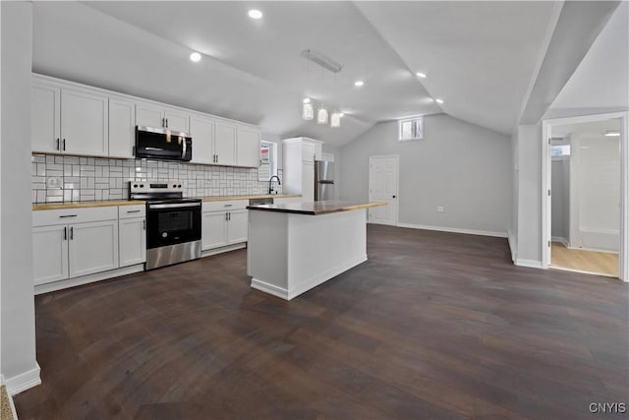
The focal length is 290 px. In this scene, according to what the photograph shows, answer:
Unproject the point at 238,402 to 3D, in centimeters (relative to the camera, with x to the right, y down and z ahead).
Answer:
(-40, 100, 152)

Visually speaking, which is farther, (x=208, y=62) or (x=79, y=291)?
(x=208, y=62)

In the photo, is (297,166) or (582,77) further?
(297,166)

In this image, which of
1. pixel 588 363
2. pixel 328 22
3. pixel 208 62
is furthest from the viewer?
pixel 208 62

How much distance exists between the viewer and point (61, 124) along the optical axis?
3.23m

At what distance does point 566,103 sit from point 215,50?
4433mm

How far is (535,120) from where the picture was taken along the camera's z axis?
3855 mm

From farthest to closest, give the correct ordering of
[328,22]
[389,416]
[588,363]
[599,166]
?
[599,166] → [328,22] → [588,363] → [389,416]

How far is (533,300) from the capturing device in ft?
9.53

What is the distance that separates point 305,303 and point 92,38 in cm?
358

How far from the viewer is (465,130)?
273 inches

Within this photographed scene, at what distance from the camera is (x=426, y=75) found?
3953mm

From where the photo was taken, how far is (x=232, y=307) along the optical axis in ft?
8.87

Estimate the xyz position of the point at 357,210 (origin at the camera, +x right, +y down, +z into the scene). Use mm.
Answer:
(615, 14, 4180)

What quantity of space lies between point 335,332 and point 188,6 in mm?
3223

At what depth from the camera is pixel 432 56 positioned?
3184mm

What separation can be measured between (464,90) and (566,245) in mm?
3657

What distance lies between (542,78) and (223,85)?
159 inches

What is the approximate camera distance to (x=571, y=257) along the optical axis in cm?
459

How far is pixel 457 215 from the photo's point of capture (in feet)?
23.3

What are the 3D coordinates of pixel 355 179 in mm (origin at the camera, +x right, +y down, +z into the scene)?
(1238, -925, 8828)

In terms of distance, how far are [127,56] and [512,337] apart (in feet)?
15.8

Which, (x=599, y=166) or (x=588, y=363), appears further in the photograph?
(x=599, y=166)
